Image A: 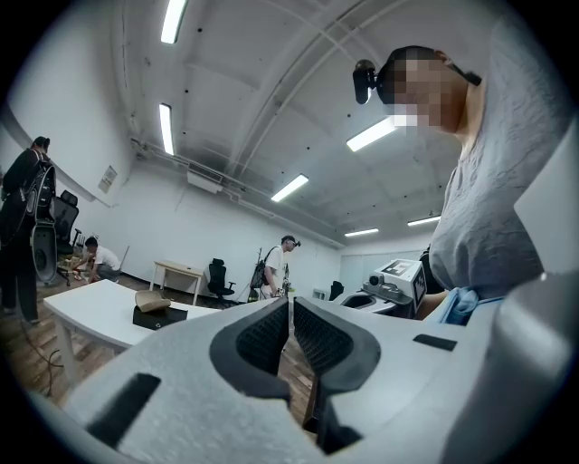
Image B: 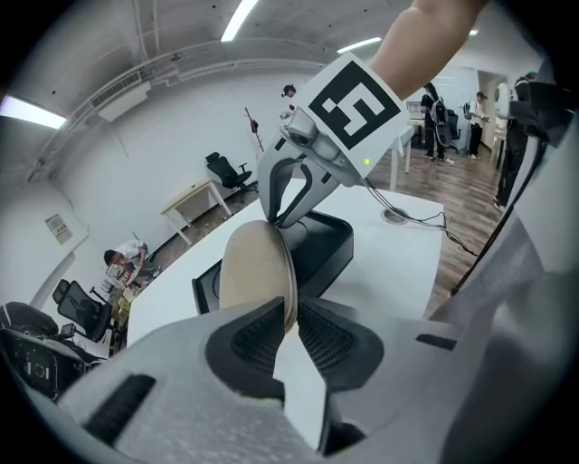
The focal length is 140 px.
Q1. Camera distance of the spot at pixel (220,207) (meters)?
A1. Roughly 3.09 meters

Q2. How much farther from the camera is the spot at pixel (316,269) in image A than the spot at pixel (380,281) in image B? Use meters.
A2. 5.39 meters

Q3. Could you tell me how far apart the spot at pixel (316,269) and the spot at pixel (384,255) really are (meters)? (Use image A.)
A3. Roughly 2.84 meters

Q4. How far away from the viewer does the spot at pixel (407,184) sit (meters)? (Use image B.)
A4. Roughly 1.67 meters

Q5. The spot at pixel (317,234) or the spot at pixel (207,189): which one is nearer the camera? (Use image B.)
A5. The spot at pixel (317,234)

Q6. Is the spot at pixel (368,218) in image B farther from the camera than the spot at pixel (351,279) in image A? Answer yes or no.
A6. No

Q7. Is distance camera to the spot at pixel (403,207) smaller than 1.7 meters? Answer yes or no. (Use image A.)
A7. No

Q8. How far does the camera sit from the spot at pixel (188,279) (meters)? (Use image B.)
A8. Roughly 0.33 meters

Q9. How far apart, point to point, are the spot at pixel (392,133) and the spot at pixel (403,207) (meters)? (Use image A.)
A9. Roughly 3.04 meters

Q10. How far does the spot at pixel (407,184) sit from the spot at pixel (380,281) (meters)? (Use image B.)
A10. Roughly 2.36 meters

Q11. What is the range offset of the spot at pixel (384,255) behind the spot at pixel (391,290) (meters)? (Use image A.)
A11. Roughly 4.52 meters

